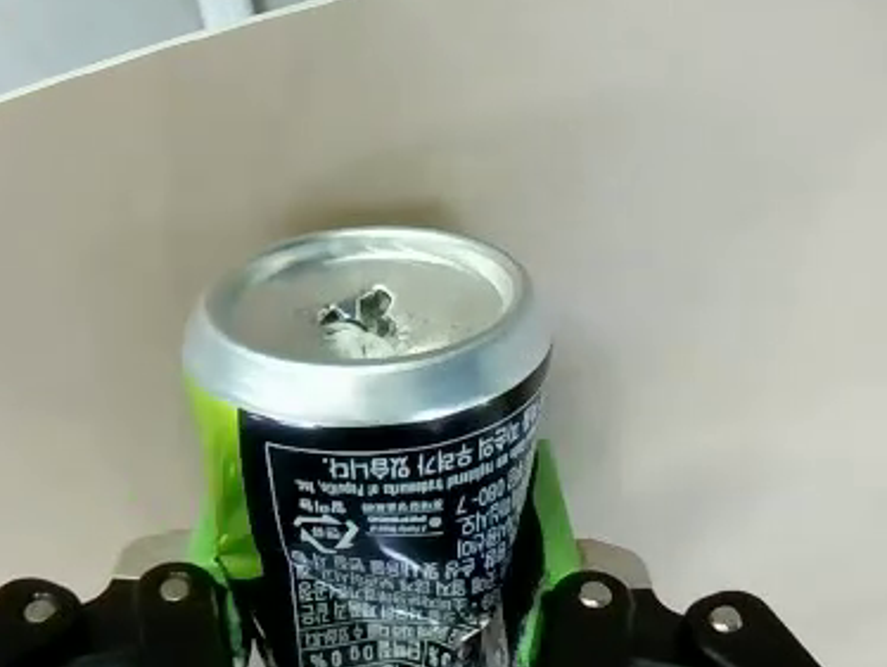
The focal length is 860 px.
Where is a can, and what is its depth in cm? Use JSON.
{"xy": [366, 364], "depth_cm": 10.4}
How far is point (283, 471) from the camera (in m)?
0.108
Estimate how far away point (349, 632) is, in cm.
11.5
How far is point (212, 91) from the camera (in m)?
0.132
